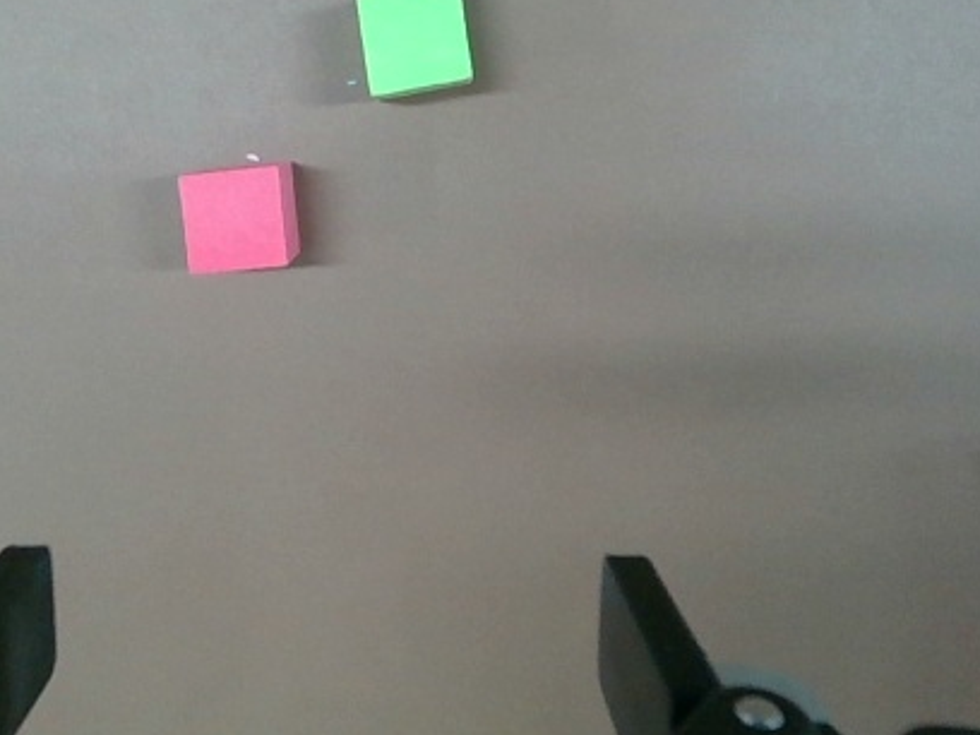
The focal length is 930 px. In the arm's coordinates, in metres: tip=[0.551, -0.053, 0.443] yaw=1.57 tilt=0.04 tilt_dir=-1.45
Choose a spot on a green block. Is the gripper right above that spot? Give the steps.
Green block: pixel (409, 22)
Spot straight below the gripper: (398, 282)
Offset right in the picture ≈ 0.011 m
Offset up in the picture ≈ 0.157 m
Picture right, in the arm's axes = (cos(yaw), sin(yaw)) = (cos(1.57), sin(1.57)) = (0.001, 1.000)
Picture up, in the arm's axes = (-sin(yaw), cos(yaw)) = (-1.000, 0.001)
Move = offset right · picture right + offset up · picture up = 0.011 · (0.001, 1.000) + 0.157 · (-1.000, 0.001) = (-0.157, 0.011) m
Target = tip + move = (0.551, -0.053) + (-0.157, 0.011) = (0.394, -0.042) m
Length of the move = √((-0.157)² + 0.011²) = 0.157 m
Lined up (within 0.02 m)? 0.157 ≥ 0.02, so no
